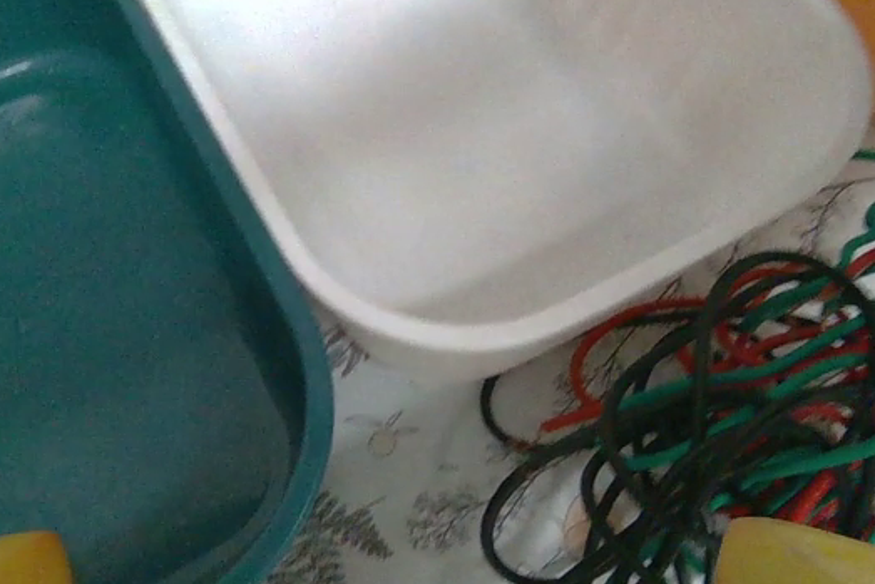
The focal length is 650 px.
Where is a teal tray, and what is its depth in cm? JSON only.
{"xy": [81, 352], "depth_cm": 21.4}
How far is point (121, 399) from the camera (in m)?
0.21
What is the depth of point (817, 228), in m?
0.22
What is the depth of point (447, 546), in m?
0.19
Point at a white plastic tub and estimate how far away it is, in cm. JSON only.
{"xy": [491, 126], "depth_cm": 24.3}
